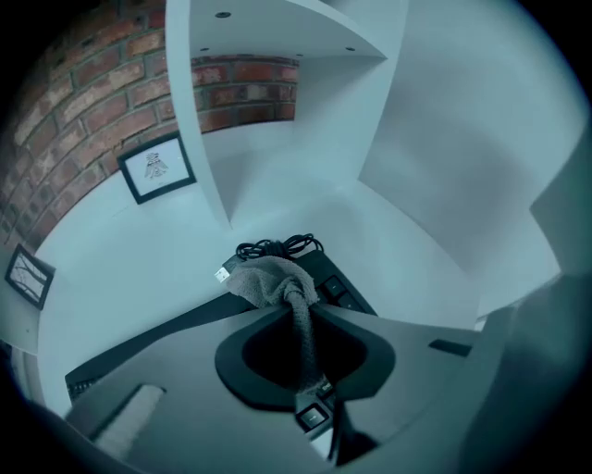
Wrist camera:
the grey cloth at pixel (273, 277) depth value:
0.114 m
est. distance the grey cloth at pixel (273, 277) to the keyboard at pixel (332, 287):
0.057 m
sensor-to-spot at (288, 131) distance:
0.339 m
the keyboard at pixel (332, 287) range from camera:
0.128 m
